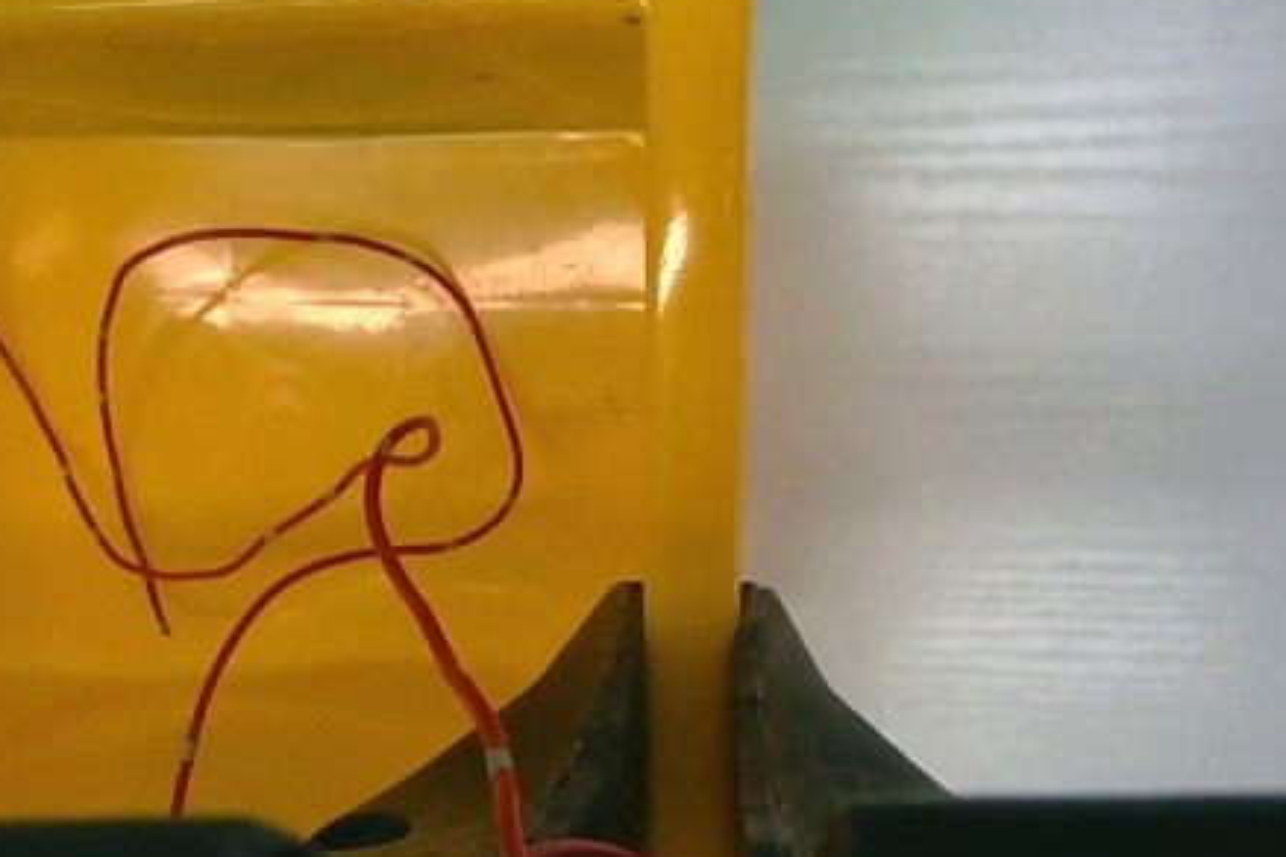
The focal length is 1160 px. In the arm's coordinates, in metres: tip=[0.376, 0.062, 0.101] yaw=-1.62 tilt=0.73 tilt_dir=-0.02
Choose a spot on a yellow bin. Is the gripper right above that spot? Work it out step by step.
Yellow bin: pixel (503, 98)
Where the gripper would land: (698, 609)
Error right in the image ≈ -0.029 m
Error up in the image ≈ 0.070 m
Image right, in the arm's axes = (cos(yaw), sin(yaw)) = (cos(-1.62), sin(-1.62)) = (-0.049, -0.999)
Image up, in the arm's axes = (-sin(yaw), cos(yaw)) = (0.999, -0.049)
Move = error right × image right + error up × image up = -0.029 × (-0.049, -0.999) + 0.070 × (0.999, -0.049) = (0.071, 0.026) m
Target = tip + move = (0.376, 0.062) + (0.071, 0.026) = (0.447, 0.088) m
Length of the move = √(0.071² + 0.026²) = 0.076 m
Lined up (within 0.02 m)? 0.076 ≥ 0.02, so no
